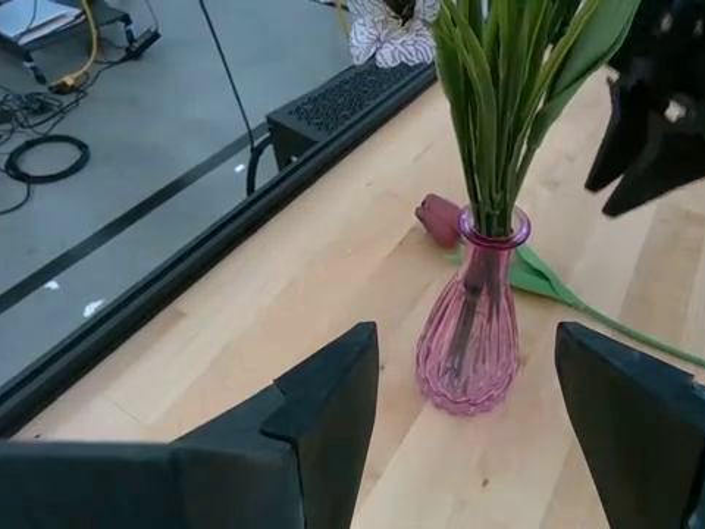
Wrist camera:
Out of the maroon tulip seen at column 439, row 212 and the vase seen at column 469, row 343, the TCP is closer to the vase.
